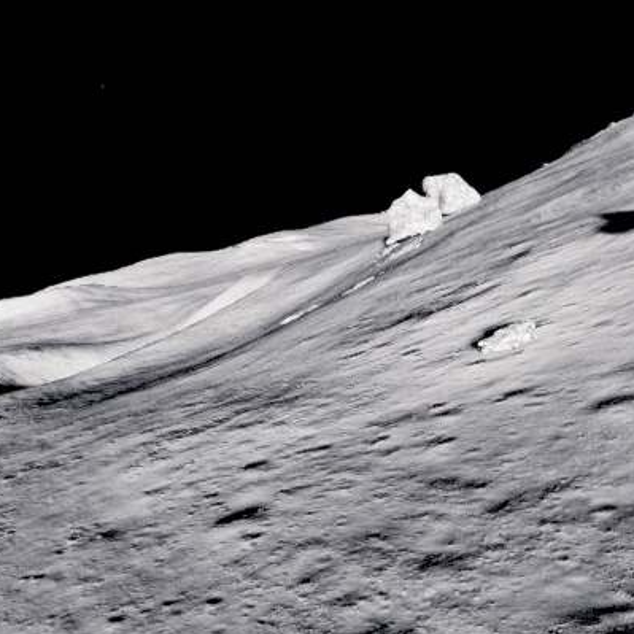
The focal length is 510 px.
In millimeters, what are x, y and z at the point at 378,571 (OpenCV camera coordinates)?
(1164, 4919, 9512)

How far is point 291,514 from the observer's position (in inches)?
495

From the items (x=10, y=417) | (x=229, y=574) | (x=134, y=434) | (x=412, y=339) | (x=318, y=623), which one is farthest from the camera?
(x=10, y=417)

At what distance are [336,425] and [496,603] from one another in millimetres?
9720

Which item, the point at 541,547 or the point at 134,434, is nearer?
the point at 541,547

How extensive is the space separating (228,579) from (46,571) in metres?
6.49

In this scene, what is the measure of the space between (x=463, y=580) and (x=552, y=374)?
8500 millimetres

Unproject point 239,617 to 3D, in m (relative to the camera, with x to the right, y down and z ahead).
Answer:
(-1.53, 5.89, 9.33)

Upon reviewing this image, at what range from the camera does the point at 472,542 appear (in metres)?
9.57

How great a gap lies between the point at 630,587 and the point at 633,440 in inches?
168

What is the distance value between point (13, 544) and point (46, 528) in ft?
3.65

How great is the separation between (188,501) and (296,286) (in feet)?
213

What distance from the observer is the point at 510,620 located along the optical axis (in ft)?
25.0

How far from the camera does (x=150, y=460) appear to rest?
2030cm

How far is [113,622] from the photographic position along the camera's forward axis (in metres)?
10.2

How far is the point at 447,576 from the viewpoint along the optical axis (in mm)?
8890

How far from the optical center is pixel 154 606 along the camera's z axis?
10366 mm

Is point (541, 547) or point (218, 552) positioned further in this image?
point (218, 552)

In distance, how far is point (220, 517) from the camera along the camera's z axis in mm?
13553

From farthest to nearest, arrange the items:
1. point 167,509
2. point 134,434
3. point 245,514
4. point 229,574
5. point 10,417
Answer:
point 10,417 > point 134,434 > point 167,509 > point 245,514 > point 229,574

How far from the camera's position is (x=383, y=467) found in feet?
44.2

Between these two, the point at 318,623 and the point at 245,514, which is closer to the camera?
the point at 318,623

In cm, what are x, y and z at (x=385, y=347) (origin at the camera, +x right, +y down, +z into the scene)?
(306, 153, 2396)
